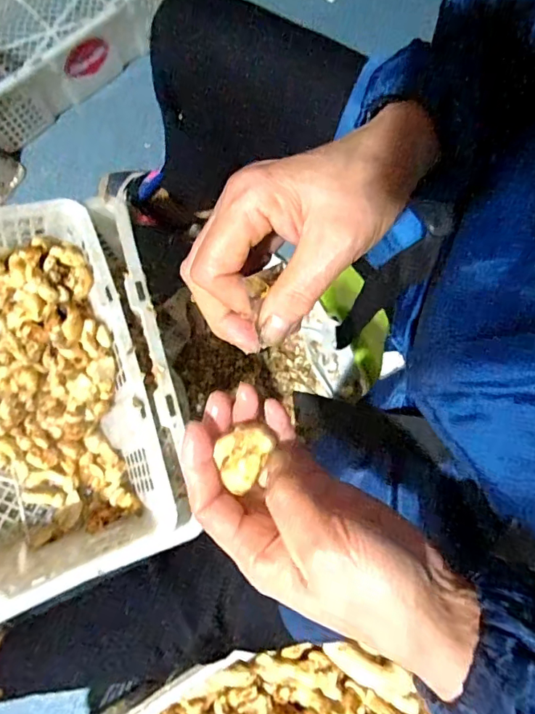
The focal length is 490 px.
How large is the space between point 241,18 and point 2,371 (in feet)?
1.415

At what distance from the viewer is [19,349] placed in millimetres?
498

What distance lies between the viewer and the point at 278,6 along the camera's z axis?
0.968 meters

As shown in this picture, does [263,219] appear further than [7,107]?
No

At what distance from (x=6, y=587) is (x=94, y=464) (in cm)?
16.1

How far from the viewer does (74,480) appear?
56.3 centimetres

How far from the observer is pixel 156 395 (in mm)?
481

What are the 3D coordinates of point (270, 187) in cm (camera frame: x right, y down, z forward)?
(0.1, -7.5, 20.5)

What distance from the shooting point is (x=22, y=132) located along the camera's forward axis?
787 mm

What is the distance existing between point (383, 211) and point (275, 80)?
0.277m

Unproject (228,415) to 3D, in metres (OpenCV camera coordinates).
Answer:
(-0.023, 0.029, 0.284)

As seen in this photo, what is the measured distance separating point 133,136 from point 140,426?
0.607 meters

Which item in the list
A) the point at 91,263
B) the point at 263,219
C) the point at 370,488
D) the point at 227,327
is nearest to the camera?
the point at 263,219

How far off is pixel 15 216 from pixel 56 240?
0.055 meters

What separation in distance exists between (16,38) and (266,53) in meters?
0.717

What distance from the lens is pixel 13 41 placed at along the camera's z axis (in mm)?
818

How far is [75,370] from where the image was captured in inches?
20.00

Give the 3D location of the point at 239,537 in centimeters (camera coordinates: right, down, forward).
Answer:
(-1.5, 8.5, 25.5)

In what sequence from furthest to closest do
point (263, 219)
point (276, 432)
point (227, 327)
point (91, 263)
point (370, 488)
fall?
point (91, 263)
point (370, 488)
point (276, 432)
point (227, 327)
point (263, 219)

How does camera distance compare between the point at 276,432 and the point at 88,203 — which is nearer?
the point at 276,432

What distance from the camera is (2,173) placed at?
30.43 inches

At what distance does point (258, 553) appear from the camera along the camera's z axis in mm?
248

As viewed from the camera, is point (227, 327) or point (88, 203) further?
point (88, 203)
